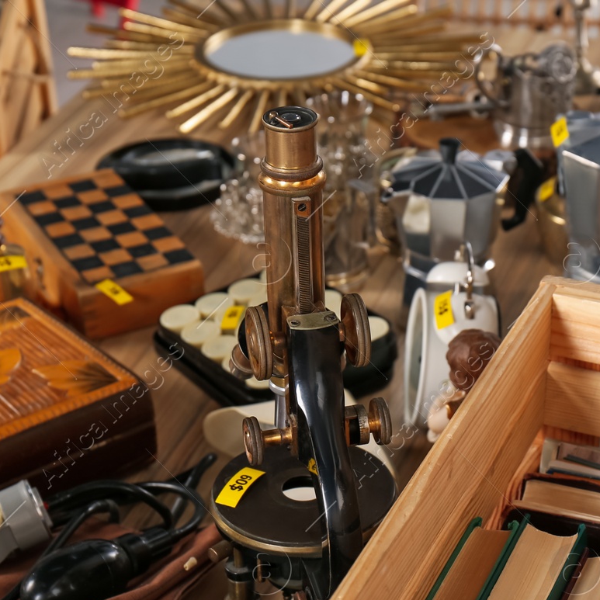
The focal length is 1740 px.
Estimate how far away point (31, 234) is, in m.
1.388
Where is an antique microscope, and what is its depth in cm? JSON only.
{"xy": [313, 424], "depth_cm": 95.6}
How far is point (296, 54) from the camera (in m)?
1.600
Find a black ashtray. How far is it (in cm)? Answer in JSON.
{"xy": [172, 171], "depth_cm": 152.7}
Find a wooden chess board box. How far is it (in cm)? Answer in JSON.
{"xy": [99, 252], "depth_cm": 137.1}
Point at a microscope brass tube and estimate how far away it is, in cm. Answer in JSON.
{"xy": [290, 219], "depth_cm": 96.1}
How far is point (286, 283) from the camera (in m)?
0.974
